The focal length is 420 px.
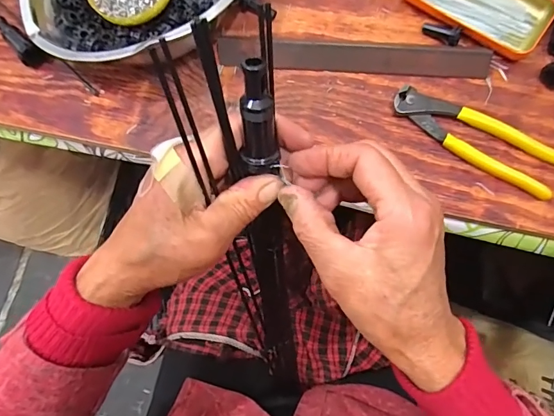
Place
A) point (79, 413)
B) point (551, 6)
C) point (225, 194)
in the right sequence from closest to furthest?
point (225, 194), point (79, 413), point (551, 6)

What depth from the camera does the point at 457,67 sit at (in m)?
0.404

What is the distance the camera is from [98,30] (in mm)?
440

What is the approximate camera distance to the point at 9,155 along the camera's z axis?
2.772ft

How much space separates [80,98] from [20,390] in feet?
0.939

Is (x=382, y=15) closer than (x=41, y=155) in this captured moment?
Yes

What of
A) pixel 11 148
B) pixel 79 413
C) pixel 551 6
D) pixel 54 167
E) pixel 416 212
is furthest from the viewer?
pixel 54 167

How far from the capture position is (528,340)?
24.54 inches

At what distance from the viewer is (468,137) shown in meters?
0.393

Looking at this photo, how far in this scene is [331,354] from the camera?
1.571 feet

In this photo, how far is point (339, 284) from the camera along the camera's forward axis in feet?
0.718

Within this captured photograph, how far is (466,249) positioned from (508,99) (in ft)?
2.611

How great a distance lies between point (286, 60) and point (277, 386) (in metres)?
0.431

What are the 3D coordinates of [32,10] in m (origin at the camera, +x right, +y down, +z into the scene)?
(-0.229, -0.186, 0.411)

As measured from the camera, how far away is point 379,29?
42.9cm

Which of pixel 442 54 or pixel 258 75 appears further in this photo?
pixel 442 54

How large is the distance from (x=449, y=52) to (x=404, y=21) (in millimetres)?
61

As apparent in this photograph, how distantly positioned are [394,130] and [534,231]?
158mm

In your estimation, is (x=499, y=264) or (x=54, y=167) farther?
(x=499, y=264)

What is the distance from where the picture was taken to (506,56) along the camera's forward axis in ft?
1.325

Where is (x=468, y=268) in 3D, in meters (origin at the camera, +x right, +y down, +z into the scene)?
(0.520, 0.163, 1.096)

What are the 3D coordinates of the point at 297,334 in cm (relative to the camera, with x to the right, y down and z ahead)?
(2.5, 15.1, 49.5)

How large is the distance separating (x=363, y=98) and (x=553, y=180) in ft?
0.637
